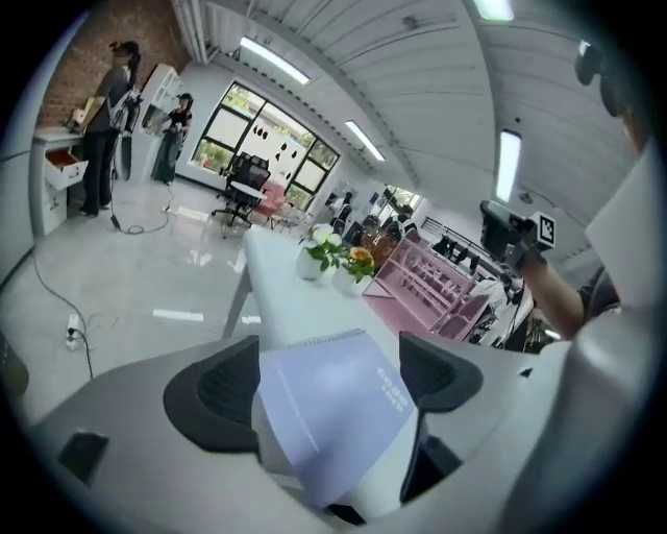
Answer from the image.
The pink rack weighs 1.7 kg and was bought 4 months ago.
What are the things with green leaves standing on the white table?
Flowers in white pots

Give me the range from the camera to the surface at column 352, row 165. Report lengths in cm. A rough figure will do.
462 centimeters.

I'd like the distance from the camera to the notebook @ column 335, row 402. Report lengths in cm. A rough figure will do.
Somewhere near 15 centimeters.

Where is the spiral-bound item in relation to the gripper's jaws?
It is between the two black jaws of the gripper.

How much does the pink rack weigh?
1.7 kg

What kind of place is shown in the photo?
An indoor office or workshop

